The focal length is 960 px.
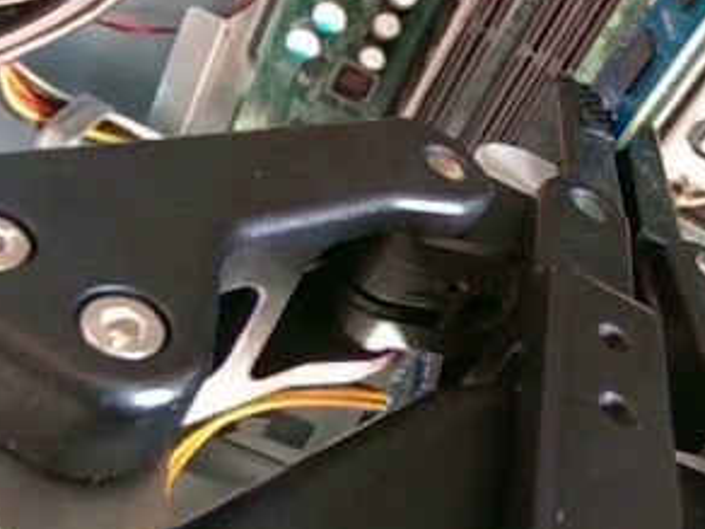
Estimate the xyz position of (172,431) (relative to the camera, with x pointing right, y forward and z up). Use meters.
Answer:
(-0.014, 0.080, -0.013)

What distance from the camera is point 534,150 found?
155 mm

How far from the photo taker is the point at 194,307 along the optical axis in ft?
0.27

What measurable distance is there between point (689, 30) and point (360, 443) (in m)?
0.10

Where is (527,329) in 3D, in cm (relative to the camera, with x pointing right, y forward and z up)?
(1.8, 9.6, -0.7)

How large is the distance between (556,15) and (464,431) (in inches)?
5.81

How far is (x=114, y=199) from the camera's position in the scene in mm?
89

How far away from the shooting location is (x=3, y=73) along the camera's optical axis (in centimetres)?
21.8

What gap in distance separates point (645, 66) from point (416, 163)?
0.07 metres

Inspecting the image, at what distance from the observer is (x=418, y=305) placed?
0.12 m

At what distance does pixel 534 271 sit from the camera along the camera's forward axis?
0.11 metres

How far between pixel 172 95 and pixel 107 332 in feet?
0.61

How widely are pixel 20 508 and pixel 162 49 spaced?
197 mm

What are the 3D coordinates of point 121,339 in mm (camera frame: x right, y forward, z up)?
(-17, 77, -6)

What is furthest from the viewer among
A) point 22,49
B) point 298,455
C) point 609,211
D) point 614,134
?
point 298,455

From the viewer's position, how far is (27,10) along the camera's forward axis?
0.18 meters

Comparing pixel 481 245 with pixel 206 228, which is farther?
pixel 481 245

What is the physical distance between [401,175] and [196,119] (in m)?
0.16

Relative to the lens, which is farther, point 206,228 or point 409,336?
point 409,336

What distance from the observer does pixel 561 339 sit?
9.0 centimetres

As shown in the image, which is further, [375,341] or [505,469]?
[375,341]

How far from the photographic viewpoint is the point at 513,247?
119 millimetres

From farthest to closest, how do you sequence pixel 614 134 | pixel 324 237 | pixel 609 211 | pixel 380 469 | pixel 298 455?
pixel 298 455 > pixel 614 134 > pixel 609 211 > pixel 324 237 > pixel 380 469
